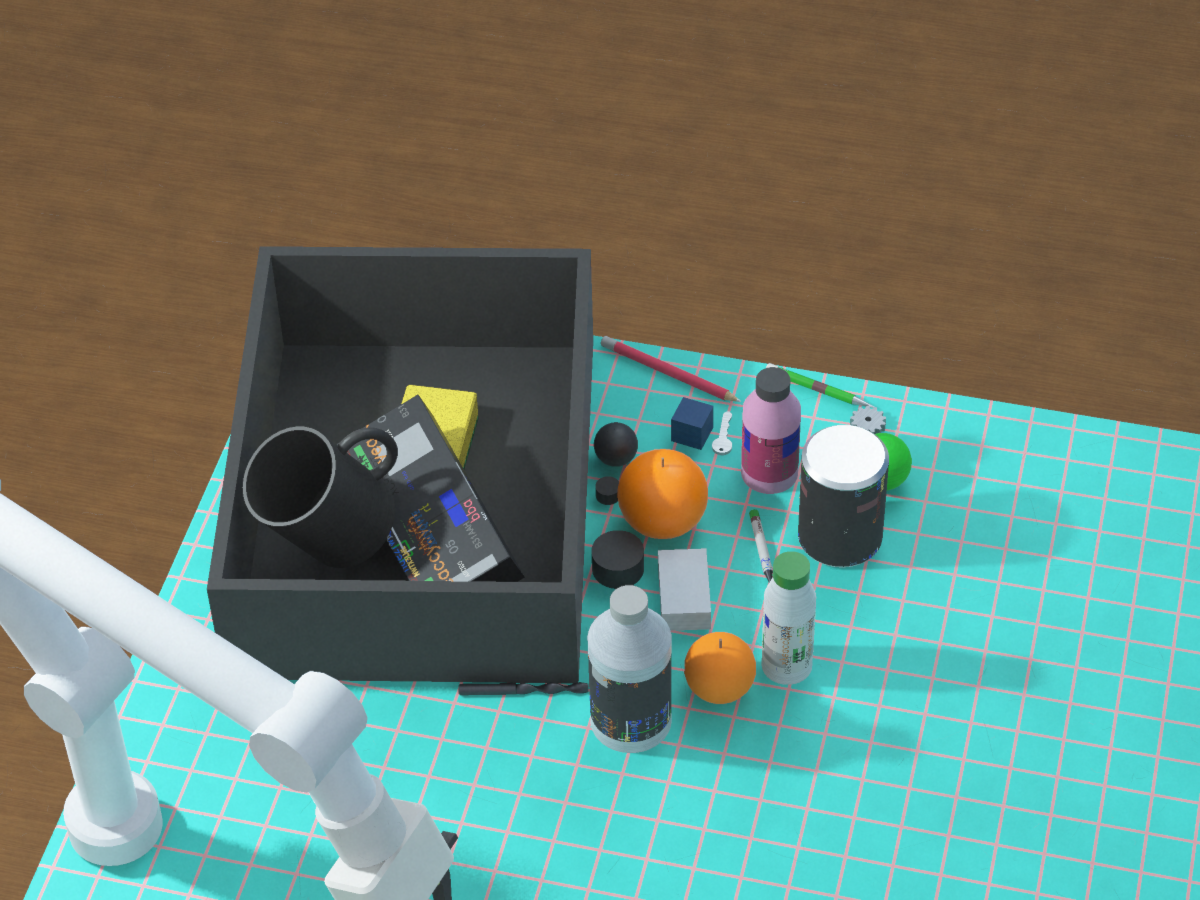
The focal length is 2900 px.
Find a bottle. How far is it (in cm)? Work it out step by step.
Location: (789, 620)
Edge pixels: (763, 617), (814, 618)
Span in pixels = sqrt((814 - 763)^2 + (618 - 617)^2) = 51 px
Real span: about 4.2 cm
Depth = focal length * real span / span in pixels = 2900 * 4.2 / 51 = 238.8 cm
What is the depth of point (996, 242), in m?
3.72
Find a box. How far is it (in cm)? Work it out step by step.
Location: (435, 504)
Edge pixels: (391, 531), (472, 485)
Span in pixels = sqrt((472 - 391)^2 + (531 - 485)^2) = 93 px
Real span: about 8.0 cm
Depth = focal length * real span / span in pixels = 2900 * 8.0 / 93 = 249.5 cm
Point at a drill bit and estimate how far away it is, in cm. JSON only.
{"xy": [519, 688], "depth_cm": 242.6}
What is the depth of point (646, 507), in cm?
249.3
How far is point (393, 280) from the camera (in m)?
2.64
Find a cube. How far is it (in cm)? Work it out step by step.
Location: (692, 423)
Edge pixels: (685, 445), (698, 401)
Span in pixels = sqrt((698 - 685)^2 + (445 - 401)^2) = 46 px
Real span: about 4.1 cm
Depth = focal length * real span / span in pixels = 2900 * 4.1 / 46 = 258.5 cm
